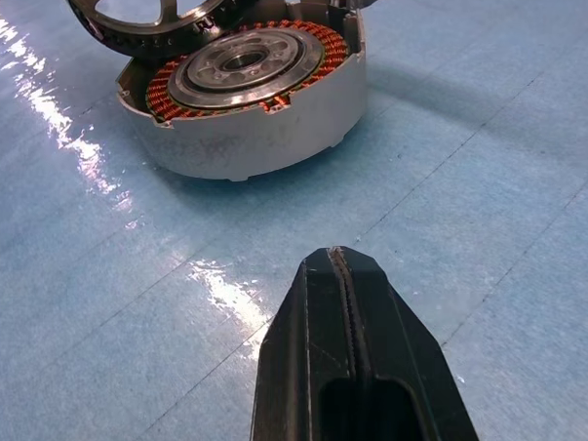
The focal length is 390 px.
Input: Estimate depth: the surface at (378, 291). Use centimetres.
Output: Approximately 7.4 cm.
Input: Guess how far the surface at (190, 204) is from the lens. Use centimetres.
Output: 16.2 cm from the camera.
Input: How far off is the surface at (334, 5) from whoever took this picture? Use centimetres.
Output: 16.1 cm.
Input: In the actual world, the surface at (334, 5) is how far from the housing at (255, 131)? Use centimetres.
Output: Straight line: 7.3 cm.
